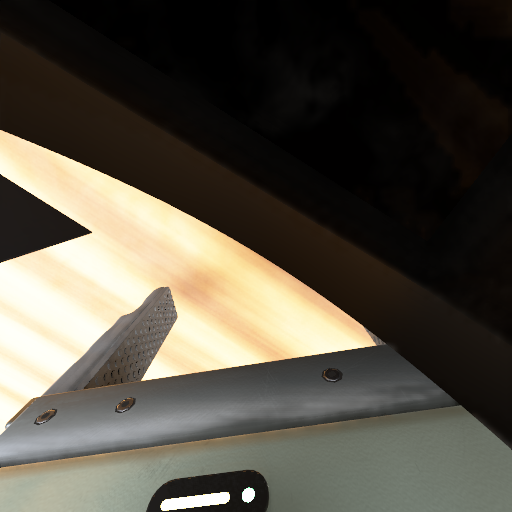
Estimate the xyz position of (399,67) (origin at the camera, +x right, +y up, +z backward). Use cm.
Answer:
(9.0, 11.9, -17.2)

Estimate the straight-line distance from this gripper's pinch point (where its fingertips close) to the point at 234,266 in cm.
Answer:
3.1

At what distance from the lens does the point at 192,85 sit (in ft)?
0.575

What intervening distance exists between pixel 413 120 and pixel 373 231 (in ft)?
0.249

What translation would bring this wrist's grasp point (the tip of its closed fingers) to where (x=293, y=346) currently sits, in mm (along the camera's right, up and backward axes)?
(33, -53, -42)

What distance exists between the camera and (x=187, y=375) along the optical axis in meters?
0.073

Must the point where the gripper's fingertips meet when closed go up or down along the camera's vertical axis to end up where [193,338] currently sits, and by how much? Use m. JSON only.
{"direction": "down", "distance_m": 0.046}

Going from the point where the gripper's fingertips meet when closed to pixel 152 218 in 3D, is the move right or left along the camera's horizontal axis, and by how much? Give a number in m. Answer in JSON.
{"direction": "left", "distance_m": 0.074}

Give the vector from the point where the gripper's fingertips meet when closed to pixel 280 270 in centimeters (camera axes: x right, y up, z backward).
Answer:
(2.0, 1.1, -2.4)

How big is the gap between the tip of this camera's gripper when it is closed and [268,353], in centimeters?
7.5

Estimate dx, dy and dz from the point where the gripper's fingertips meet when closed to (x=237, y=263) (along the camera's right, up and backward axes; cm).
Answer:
(-1.2, 1.6, -2.3)

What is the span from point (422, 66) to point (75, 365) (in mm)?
248

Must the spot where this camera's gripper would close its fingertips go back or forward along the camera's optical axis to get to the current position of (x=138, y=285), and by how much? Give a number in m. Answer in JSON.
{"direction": "forward", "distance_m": 0.028}

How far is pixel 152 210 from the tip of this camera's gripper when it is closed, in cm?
9.2

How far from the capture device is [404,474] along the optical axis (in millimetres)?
41

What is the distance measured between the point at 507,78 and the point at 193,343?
286 millimetres

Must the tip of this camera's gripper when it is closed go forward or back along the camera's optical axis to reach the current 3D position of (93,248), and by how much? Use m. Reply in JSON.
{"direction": "forward", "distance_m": 0.021}

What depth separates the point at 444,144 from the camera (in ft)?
0.603

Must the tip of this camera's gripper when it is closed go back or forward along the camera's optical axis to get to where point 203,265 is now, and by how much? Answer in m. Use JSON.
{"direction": "forward", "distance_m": 0.024}

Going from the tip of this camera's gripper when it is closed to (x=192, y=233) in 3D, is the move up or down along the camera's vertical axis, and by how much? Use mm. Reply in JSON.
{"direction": "up", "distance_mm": 39}
